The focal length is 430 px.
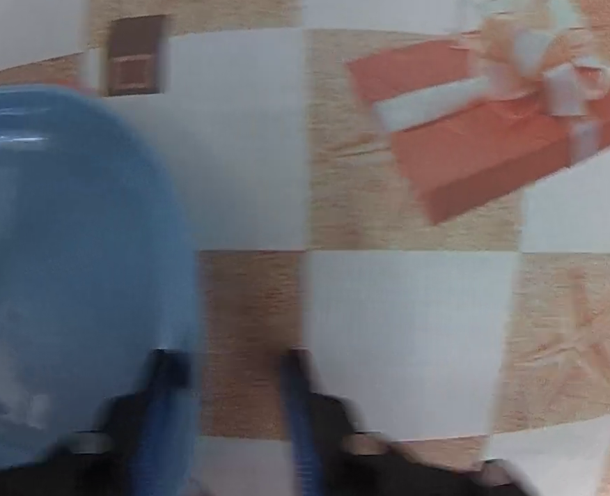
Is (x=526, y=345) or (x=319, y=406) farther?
(x=526, y=345)

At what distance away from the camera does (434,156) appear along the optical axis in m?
0.118

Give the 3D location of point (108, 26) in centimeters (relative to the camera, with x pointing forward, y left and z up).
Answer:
(10.9, 5.7, 6.9)

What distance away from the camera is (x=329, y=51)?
113 mm

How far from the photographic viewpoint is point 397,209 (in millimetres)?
120

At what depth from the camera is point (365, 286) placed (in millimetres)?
123

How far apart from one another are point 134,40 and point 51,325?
0.091m

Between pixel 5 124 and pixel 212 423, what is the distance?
114 mm

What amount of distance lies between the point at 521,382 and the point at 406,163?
0.273ft

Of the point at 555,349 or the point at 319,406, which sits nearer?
the point at 319,406

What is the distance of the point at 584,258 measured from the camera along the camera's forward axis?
123 millimetres

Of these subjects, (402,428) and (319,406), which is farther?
(402,428)

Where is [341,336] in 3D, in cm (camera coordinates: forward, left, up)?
(12.5, -1.1, -2.6)

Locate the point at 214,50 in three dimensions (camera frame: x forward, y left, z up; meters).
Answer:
(0.112, 0.024, 0.056)

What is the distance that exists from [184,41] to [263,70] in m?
0.025

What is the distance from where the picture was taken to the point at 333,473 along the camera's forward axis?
2.76 inches

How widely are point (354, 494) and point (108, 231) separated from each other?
9.0 cm

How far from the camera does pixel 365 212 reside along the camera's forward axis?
12.0 centimetres

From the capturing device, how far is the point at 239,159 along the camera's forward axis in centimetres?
11.7

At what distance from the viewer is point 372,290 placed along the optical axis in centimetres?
12.3
